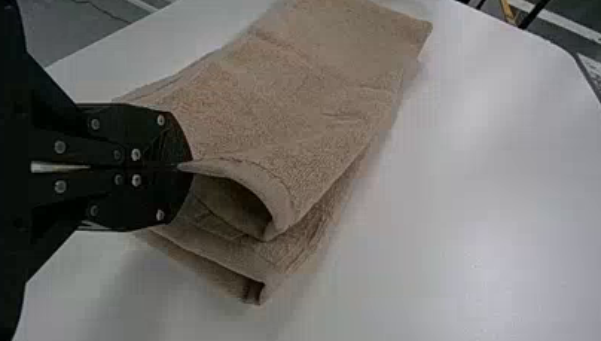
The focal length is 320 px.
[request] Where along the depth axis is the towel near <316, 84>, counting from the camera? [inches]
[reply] 12.2 in
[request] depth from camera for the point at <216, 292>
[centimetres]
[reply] 17.8 cm
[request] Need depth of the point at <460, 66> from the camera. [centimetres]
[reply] 45.2 cm
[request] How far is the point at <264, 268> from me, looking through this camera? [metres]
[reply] 0.183 m
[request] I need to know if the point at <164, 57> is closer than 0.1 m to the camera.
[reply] No
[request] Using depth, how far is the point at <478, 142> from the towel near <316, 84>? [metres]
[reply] 0.186 m
